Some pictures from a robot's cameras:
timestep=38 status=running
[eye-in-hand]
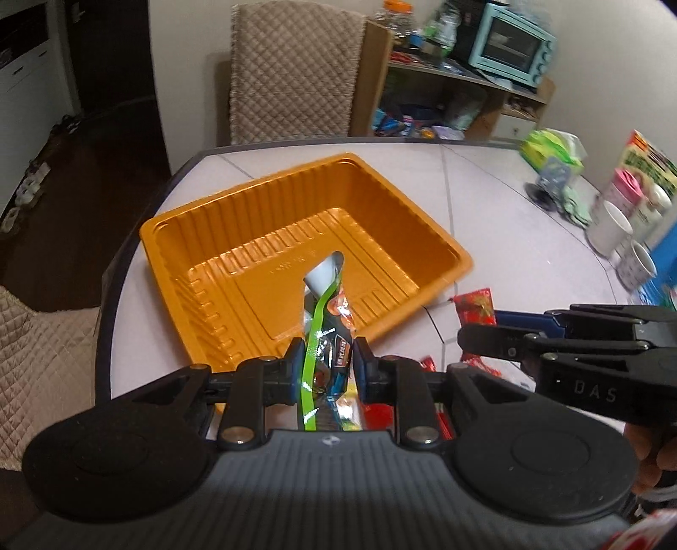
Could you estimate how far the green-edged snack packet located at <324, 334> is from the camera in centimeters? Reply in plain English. In this image, the depth of the green-edged snack packet located at <324, 334> is roughly 14.7 cm.
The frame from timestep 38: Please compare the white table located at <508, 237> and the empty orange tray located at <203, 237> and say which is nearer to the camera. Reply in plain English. From the camera's viewpoint, the closer of the white table located at <508, 237> and the empty orange tray located at <203, 237> is the empty orange tray.
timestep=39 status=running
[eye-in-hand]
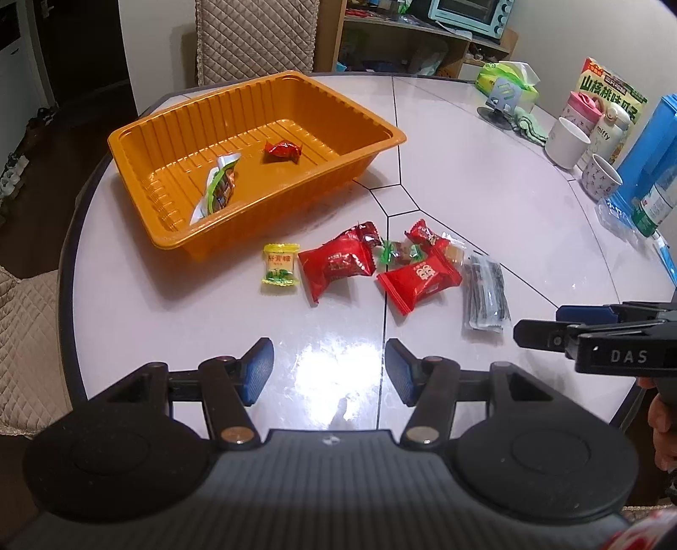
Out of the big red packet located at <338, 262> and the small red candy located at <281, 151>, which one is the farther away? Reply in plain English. Of the big red packet located at <338, 262> and the small red candy located at <281, 151>, the one sitting further away is the small red candy.
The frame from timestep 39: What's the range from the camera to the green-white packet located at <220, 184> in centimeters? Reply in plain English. The green-white packet located at <220, 184> sits 29.0 cm from the camera.
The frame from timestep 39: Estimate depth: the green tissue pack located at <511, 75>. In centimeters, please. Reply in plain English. The distance from the camera to the green tissue pack located at <511, 75> comes out to 56.3 cm.
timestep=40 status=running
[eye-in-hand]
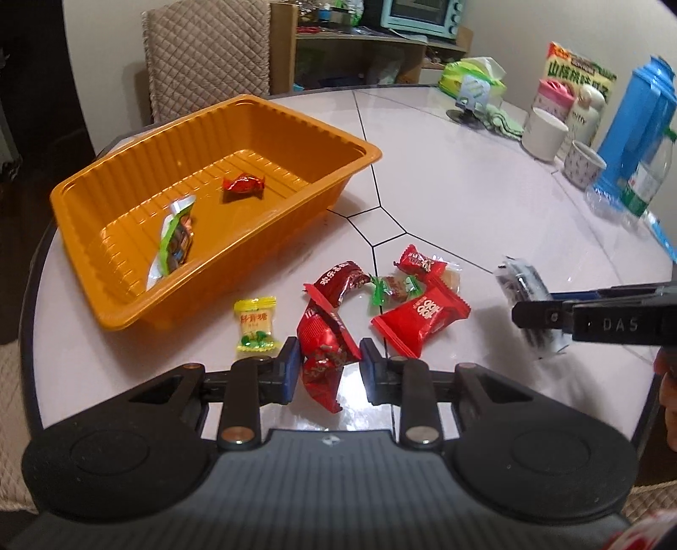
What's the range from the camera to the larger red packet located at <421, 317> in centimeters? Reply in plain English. Along the camera's viewing axis, the larger red packet located at <421, 317> is 22.2 cm out.
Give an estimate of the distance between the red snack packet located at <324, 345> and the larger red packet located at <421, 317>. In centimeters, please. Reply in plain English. Measured point to point, the red snack packet located at <324, 345> and the larger red packet located at <421, 317> are 10.4 cm apart.
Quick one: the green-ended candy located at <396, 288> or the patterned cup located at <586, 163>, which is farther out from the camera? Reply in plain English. From the camera's viewpoint, the farther of the patterned cup located at <586, 163> and the green-ended candy located at <396, 288> is the patterned cup.
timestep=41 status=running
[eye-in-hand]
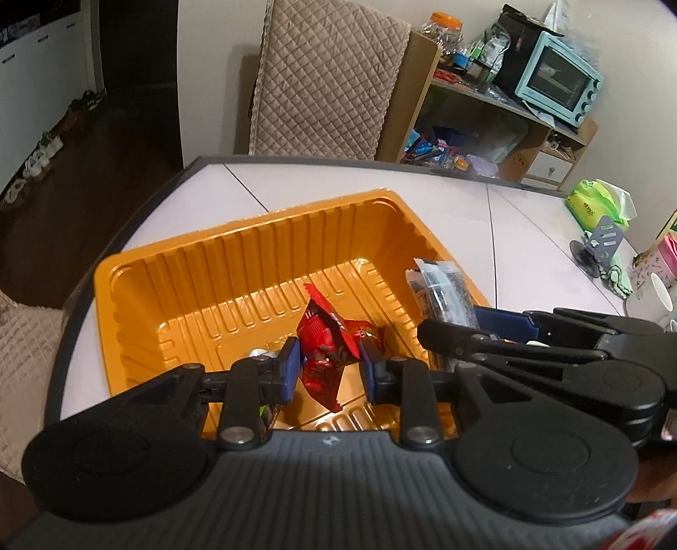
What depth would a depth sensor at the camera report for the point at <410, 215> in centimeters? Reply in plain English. Seen from the camera, the point at <410, 215> lies at a depth of 28.4 cm.
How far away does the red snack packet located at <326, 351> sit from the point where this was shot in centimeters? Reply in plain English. From where the picture was taken, the red snack packet located at <326, 351> is about 14.4 cm away.
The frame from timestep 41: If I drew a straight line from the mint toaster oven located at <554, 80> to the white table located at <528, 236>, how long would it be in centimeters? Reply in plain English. Going straight from the mint toaster oven located at <554, 80> to the white table located at <528, 236> covers 95.5 cm.
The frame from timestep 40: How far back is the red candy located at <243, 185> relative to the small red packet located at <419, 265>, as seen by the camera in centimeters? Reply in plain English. How much farther the red candy located at <243, 185> is than the small red packet located at <419, 265> from the camera: 4.3 cm.
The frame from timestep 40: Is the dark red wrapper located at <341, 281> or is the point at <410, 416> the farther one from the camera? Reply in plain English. As for the dark red wrapper located at <341, 281> and the point at <410, 416>, the farther away is the dark red wrapper located at <341, 281>.
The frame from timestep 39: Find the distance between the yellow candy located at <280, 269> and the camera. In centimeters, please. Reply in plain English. Along the camera's viewing axis, the yellow candy located at <280, 269> is 26.6 cm out.
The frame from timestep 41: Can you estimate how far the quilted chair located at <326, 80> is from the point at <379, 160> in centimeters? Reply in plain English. The estimated distance from the quilted chair located at <326, 80> to the point at <379, 160> is 34.0 cm.
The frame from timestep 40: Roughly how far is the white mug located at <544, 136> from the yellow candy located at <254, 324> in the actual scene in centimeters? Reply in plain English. The distance of the white mug located at <544, 136> from the yellow candy located at <254, 324> is about 59.4 cm.
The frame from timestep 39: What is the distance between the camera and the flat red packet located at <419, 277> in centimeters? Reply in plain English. Seen from the camera, the flat red packet located at <419, 277> lies at a depth of 26.5 cm.
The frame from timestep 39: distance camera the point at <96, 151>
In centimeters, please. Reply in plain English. The range from the camera to the point at <96, 151> is 142.0 cm.
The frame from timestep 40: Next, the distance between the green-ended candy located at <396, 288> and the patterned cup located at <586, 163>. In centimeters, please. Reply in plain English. The distance of the green-ended candy located at <396, 288> from the patterned cup located at <586, 163> is about 49.8 cm.
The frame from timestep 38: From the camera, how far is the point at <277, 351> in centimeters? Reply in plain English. The depth of the point at <277, 351> is 28.6 cm.
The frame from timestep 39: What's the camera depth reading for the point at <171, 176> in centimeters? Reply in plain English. The camera is separated from the point at <171, 176> by 33.4 cm.
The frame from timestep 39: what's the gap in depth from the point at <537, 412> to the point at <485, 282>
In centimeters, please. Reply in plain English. Depth-wise, the point at <485, 282> exceeds the point at <537, 412> by 21.4 cm.
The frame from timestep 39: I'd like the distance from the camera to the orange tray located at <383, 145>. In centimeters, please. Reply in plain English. From the lens, the orange tray located at <383, 145> is about 30.3 cm away.
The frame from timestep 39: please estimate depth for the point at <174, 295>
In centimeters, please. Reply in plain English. From the lens, the point at <174, 295> is about 25.5 cm away.
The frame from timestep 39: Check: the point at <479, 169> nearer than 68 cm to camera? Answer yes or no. Yes
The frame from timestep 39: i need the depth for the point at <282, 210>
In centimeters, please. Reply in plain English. The photo places the point at <282, 210> at a depth of 30.7 cm.
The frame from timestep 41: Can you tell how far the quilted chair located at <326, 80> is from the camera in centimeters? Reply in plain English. The depth of the quilted chair located at <326, 80> is 84.0 cm.
